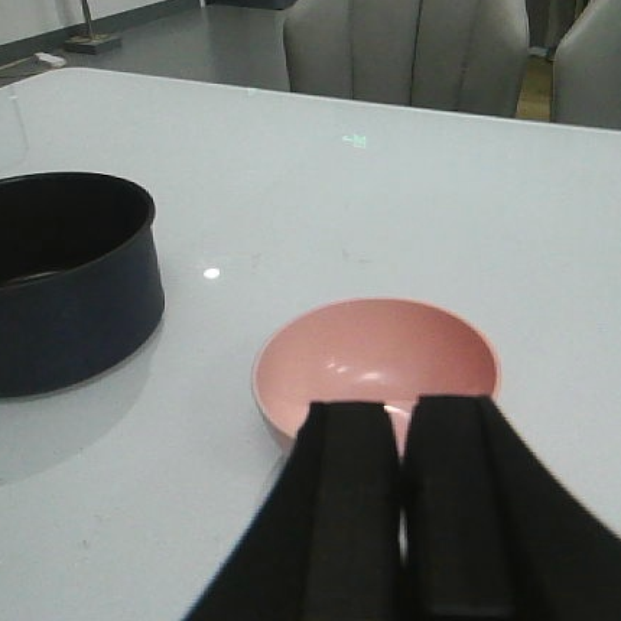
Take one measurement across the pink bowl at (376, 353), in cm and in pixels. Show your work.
Real size ≈ 13.3 cm
Edge pixels: (254, 366), (499, 381)
Size in pixels = √((499 - 254)² + (381 - 366)²) = 245 px
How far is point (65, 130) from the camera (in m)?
0.869
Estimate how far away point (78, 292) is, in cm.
43.0
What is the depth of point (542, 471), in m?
0.094
